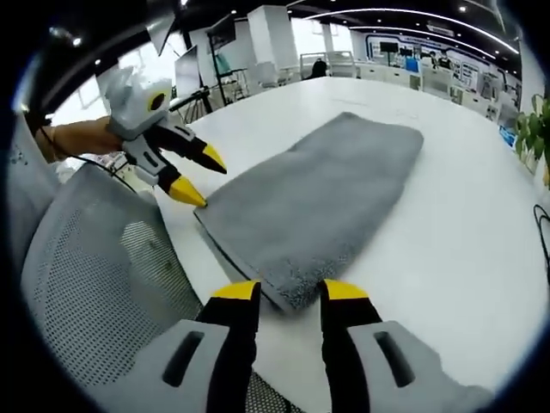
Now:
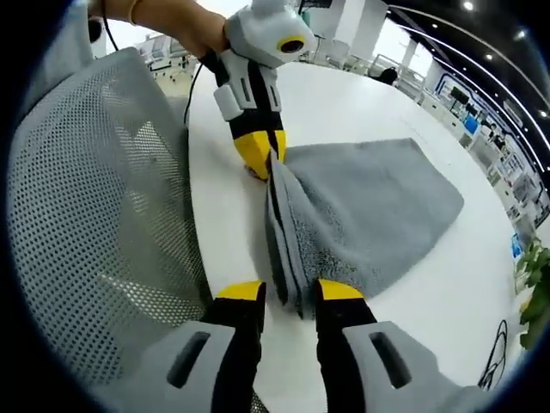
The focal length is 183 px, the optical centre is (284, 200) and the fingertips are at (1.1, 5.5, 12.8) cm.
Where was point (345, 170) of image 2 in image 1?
[282, 176]
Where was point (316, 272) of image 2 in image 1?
[278, 277]
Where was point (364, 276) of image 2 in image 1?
[331, 260]
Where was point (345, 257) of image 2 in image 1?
[298, 251]
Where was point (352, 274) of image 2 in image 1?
[317, 264]
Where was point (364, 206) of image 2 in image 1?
[309, 194]
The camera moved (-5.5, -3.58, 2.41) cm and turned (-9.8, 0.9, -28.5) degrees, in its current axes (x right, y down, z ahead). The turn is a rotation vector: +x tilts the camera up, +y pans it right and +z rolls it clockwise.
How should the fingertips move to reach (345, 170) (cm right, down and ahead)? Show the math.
Match in image 1: (282, 176)
Lens distortion: small
Corrected for the turn = (282, 176) rotated by (9.8, -0.9, 28.5) degrees = (299, 146)
Parallax in x = 299 - 345 = -46 px
Pixels from centre = 299 - 284 = 15 px
Depth = (focal length * move right - pixels from centre * move ahead) / parallax = (183 * (-5.5) - 15 * 2.41) / (-46) = (-1006.5 - 36.15) / (-46) = -1042.65 / (-46) = 22.7 cm
Right of the camera ≈ 8.1 cm
Down from the camera ≈ -3.9 cm
From the fingertips = (right, down, depth) - fingertips = (8.1, -3.9, 22.7) - (1.1, 5.5, 12.8) = (7.0, -9.4, 9.9) cm
Would closing now pinch that exact spot? no
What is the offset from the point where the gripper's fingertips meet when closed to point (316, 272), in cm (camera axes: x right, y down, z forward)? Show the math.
Match in image 1: (278, 277)
Lens distortion: small
Corrected for the turn = (278, 277) rotated by (9.8, -0.9, 28.5) degrees = (249, 232)
Parallax in x = 249 - 316 = -67 px
Pixels from centre = 249 - 284 = -35 px
Depth = (focal length * move right - pixels from centre * move ahead) / parallax = (183 * (-5.5) - (-35) * 2.41) / (-67) = (-1006.5 - (-84.35)) / (-67) = -922.15 / (-67) = 13.8 cm
Right of the camera ≈ 2.6 cm
Down from the camera ≈ 5.8 cm
From the fingertips = (right, down, depth) - fingertips = (2.6, 5.8, 13.8) - (1.1, 5.5, 12.8) = (1.5, 0.3, 1.0) cm
Would closing now pinch that exact spot? maybe
